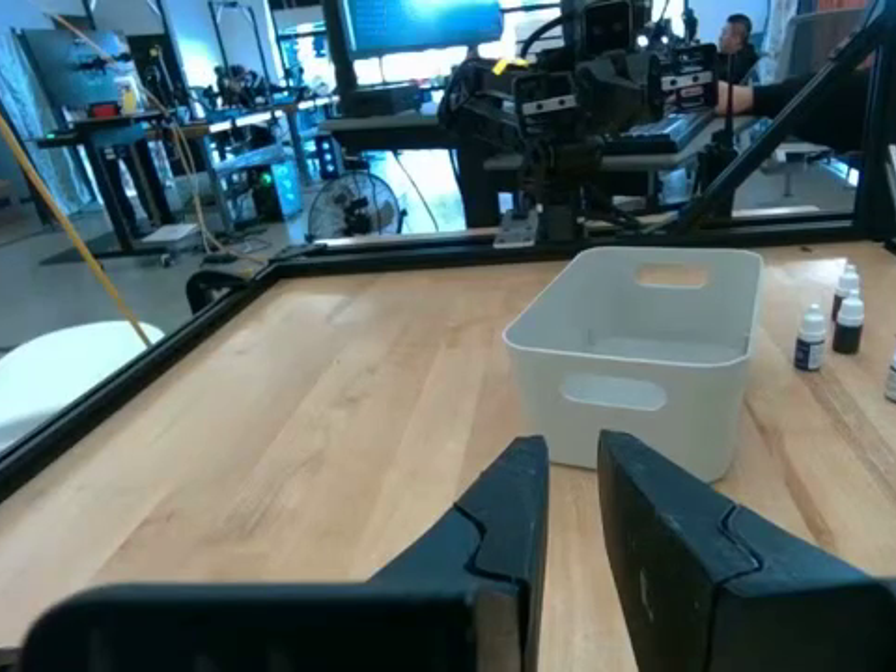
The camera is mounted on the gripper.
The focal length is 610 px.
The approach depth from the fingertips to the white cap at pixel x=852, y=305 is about 34.8 cm.
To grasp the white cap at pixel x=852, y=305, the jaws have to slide right.
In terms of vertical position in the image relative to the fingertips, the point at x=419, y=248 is further up.
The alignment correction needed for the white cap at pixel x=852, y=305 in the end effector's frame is 25.0 cm right and 7.5 cm down.
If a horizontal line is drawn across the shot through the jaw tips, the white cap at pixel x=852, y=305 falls above it.
